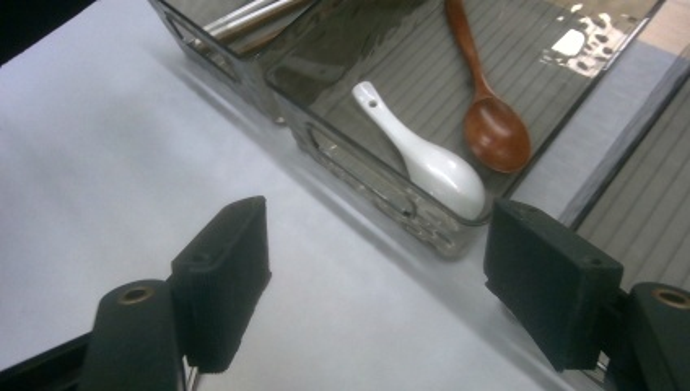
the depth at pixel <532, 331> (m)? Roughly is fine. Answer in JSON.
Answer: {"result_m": 0.08}
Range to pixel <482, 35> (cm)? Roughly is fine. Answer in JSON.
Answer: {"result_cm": 30}
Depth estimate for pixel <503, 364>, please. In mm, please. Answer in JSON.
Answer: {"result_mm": 200}
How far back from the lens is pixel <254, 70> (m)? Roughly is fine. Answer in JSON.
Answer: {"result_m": 0.23}
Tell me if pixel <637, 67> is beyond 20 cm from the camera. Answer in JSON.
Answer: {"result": true}
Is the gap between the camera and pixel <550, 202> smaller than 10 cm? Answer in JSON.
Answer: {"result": false}
